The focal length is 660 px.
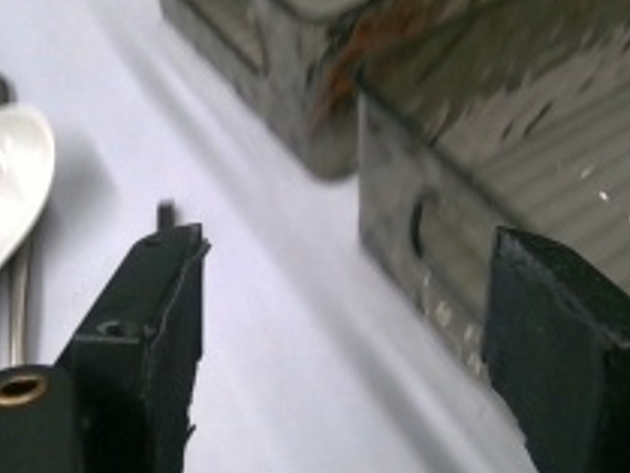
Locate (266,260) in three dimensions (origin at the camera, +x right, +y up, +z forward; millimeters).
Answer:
(-18, -9, 238)

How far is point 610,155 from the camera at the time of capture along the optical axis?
0.848ft

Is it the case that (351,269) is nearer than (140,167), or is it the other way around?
(351,269)

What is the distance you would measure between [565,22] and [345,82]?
78mm

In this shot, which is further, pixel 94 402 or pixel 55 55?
pixel 55 55

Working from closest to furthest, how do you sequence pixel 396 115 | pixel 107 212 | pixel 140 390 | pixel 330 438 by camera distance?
pixel 140 390
pixel 396 115
pixel 330 438
pixel 107 212

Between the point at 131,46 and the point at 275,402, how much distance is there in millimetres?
201

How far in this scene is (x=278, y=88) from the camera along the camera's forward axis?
243mm

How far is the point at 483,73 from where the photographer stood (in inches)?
8.66

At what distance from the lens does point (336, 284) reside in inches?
9.05

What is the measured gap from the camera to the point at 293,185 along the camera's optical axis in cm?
25.9

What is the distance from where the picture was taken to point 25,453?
5.7 centimetres

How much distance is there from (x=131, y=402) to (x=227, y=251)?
17.2 centimetres

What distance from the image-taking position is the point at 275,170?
0.867 ft

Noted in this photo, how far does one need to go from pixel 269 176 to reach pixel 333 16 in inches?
3.20

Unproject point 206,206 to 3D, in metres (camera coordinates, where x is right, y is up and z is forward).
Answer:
(-0.043, 0.012, 0.255)

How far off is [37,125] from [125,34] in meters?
0.103

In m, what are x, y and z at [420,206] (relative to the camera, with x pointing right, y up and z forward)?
(0.029, 0.008, 0.182)

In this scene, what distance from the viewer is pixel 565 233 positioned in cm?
23.7

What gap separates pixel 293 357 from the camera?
214 mm

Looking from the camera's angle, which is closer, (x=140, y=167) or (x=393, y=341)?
(x=393, y=341)

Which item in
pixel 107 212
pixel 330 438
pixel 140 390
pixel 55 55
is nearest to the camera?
pixel 140 390
